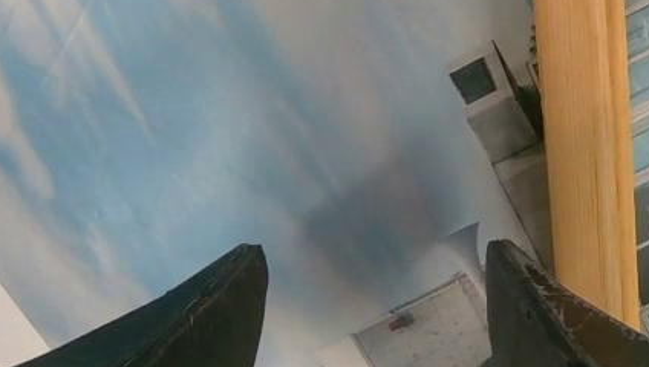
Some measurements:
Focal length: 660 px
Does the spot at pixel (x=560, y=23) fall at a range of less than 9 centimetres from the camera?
no
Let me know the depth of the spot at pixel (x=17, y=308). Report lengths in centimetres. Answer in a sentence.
Along the camera's viewing axis, the spot at pixel (x=17, y=308) is 19 centimetres out.
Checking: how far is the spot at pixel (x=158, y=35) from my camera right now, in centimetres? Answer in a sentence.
From where the picture was taken, the spot at pixel (x=158, y=35) is about 16 centimetres away.
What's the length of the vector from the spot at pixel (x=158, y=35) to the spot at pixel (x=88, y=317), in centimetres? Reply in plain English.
Straight-line distance, the spot at pixel (x=158, y=35) to the spot at pixel (x=88, y=317): 8 centimetres.
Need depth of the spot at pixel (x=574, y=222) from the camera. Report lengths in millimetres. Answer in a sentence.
Relative to the camera, the spot at pixel (x=574, y=222) sits at a depth of 149 millimetres.
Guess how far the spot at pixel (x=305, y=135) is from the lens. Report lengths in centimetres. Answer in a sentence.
From where the picture was taken, the spot at pixel (x=305, y=135) is about 17 centimetres away.
